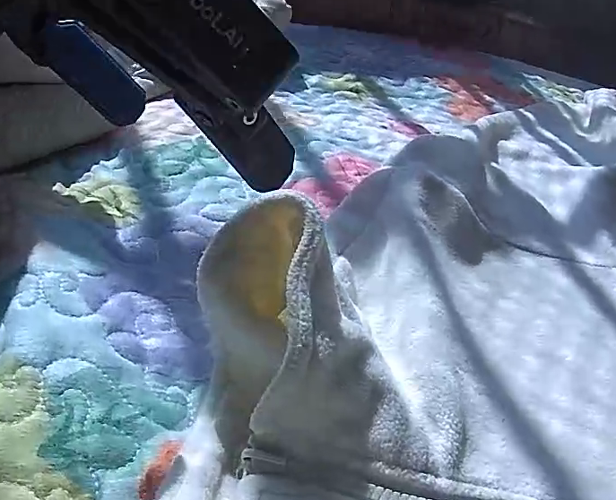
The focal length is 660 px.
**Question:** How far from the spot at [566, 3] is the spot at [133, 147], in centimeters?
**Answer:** 101.5 centimeters.

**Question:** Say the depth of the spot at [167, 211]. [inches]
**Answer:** 14.8 inches.

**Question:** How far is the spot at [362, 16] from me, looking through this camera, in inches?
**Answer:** 31.3 inches.

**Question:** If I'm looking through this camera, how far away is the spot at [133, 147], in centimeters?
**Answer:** 43.5 centimeters.

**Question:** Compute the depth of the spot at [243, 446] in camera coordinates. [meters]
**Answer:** 0.227 meters.

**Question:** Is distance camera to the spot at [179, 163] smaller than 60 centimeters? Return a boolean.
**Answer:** True

